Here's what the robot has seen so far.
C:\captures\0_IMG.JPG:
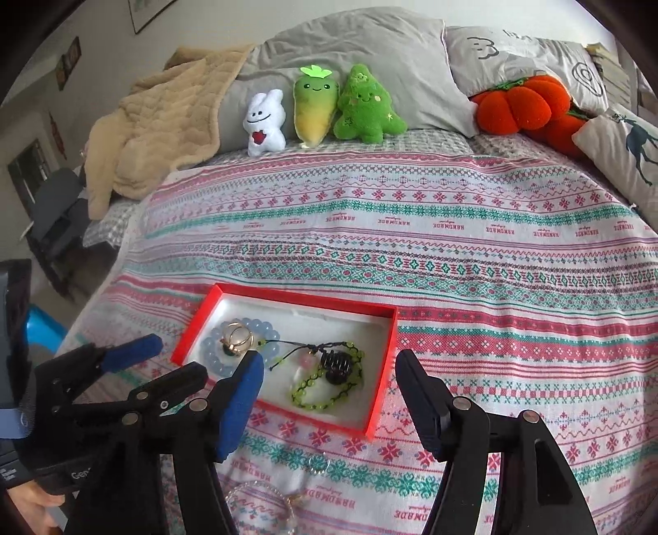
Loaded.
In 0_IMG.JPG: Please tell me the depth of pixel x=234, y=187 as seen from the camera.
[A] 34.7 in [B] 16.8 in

[B] 16.8 in

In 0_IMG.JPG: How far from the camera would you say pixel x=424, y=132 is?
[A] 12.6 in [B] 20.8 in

[B] 20.8 in

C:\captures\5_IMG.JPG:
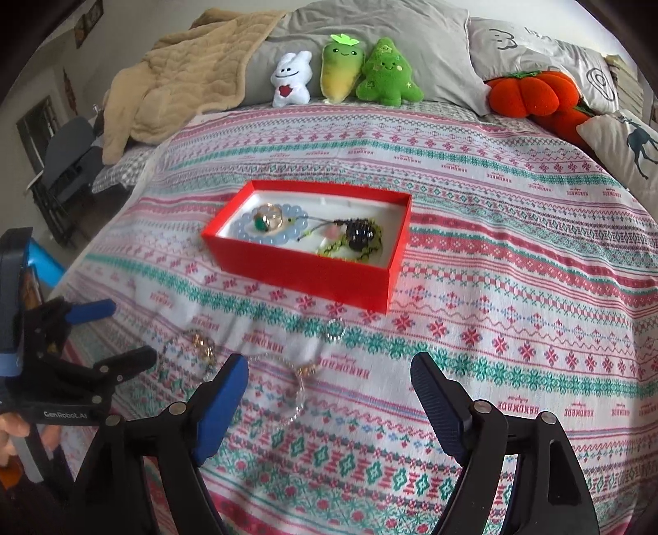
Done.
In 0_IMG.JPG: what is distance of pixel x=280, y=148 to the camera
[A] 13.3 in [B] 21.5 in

[B] 21.5 in

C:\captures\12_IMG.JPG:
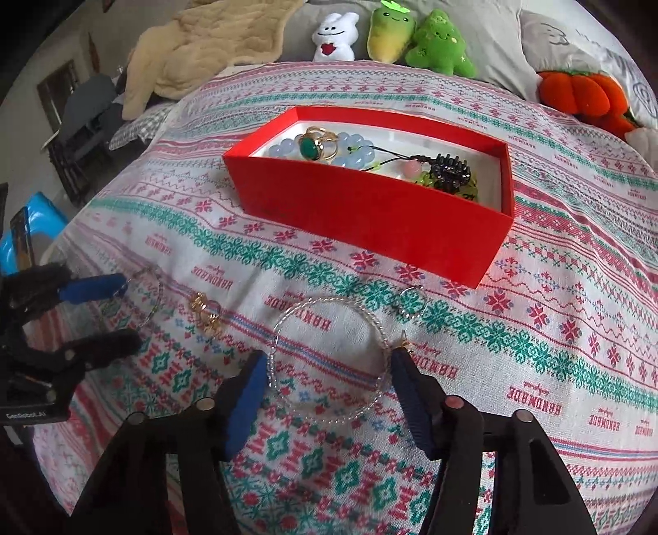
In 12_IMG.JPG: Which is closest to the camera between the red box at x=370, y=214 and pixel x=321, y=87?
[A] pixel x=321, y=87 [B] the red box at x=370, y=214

[B] the red box at x=370, y=214

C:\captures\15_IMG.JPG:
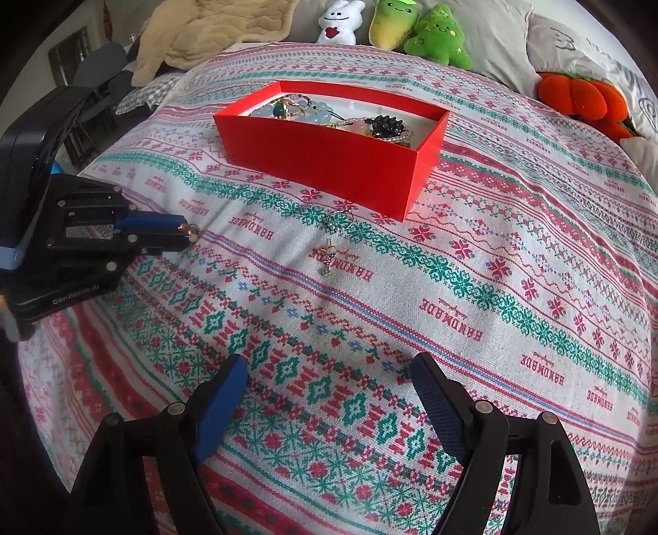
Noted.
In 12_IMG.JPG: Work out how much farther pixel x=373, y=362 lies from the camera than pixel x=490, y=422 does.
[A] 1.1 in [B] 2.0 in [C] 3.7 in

[B] 2.0 in

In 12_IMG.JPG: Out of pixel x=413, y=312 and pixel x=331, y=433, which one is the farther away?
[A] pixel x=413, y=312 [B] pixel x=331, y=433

[A] pixel x=413, y=312

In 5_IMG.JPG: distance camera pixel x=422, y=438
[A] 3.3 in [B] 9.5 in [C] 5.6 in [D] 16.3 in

[C] 5.6 in

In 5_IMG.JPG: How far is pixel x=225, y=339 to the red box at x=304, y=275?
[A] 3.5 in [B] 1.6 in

[A] 3.5 in

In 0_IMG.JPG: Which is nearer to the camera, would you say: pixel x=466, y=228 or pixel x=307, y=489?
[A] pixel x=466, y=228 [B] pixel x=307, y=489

[B] pixel x=307, y=489

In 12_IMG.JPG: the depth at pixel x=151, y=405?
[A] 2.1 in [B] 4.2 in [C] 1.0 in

[B] 4.2 in

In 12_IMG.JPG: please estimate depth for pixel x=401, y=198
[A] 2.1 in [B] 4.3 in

[B] 4.3 in

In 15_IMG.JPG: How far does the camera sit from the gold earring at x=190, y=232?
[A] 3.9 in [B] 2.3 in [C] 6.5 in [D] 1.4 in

[C] 6.5 in

